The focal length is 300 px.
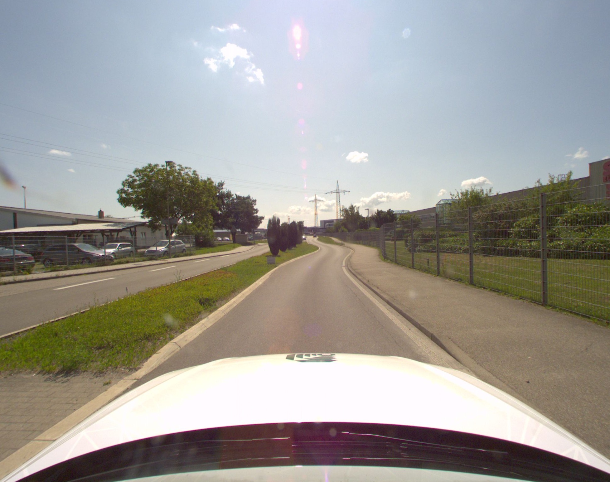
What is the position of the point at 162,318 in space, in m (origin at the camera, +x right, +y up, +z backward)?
(-2.53, -1.36, -5.40)

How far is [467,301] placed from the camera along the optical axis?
6111 millimetres

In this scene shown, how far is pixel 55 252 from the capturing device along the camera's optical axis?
55.2ft

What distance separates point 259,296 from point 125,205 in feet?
120

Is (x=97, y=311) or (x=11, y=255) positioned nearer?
(x=97, y=311)

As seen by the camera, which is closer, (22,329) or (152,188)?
(22,329)

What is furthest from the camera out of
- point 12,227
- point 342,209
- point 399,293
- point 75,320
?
point 342,209

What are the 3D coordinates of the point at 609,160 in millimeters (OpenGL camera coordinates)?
(48323, 12579, -47587)

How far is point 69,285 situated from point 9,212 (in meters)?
34.1

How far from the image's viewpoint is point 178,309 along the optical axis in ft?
20.1

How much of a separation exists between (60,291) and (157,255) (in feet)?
50.7

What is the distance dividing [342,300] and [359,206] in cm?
6829

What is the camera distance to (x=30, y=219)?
34457mm

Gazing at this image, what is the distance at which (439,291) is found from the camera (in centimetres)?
722

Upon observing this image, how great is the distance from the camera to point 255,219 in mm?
63200

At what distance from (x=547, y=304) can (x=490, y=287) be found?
5.88 feet

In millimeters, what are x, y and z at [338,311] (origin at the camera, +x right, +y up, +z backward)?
(690, -1421, -6170)

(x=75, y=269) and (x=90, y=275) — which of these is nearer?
(x=90, y=275)

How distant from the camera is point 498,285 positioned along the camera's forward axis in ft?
24.1

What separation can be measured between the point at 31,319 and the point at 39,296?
3.58 m

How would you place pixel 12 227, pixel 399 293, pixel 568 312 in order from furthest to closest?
pixel 12 227 > pixel 399 293 > pixel 568 312

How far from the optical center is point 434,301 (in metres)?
6.31

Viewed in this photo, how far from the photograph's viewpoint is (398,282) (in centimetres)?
897
